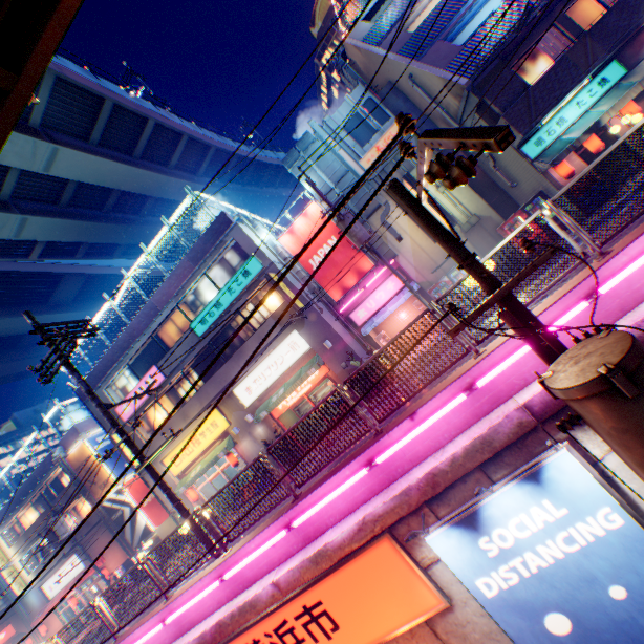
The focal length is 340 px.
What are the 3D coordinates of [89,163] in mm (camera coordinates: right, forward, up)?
(-15360, 22199, 10510)

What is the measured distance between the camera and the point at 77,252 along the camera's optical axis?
29733mm

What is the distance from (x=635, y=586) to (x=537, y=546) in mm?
1287

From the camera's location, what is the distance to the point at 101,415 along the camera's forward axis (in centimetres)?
2239

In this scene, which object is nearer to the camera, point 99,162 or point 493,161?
point 493,161

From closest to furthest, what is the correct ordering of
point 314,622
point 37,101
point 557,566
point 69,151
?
point 557,566 < point 37,101 < point 314,622 < point 69,151

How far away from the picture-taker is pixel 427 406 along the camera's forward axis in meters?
6.23

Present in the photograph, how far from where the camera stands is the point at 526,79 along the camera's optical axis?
48.1 feet

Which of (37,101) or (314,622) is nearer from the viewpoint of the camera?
(37,101)

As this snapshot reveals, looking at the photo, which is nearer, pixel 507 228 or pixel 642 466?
pixel 642 466

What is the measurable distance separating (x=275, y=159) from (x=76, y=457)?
36.7m

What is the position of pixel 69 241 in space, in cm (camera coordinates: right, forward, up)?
(-1950, 2598, 621)

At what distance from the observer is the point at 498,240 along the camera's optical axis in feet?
54.6

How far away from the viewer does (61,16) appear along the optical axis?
16.6ft

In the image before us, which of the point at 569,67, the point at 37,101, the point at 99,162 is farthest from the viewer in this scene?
the point at 99,162

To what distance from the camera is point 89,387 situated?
985 centimetres

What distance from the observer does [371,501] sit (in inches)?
255

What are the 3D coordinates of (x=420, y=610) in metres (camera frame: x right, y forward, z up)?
(1.81, 6.22, -5.34)

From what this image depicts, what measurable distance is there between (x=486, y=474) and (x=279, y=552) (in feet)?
15.7

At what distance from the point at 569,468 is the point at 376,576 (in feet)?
13.2

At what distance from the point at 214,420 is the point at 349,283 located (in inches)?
450

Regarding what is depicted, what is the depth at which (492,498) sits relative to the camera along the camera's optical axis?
515 cm

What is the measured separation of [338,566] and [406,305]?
627 inches
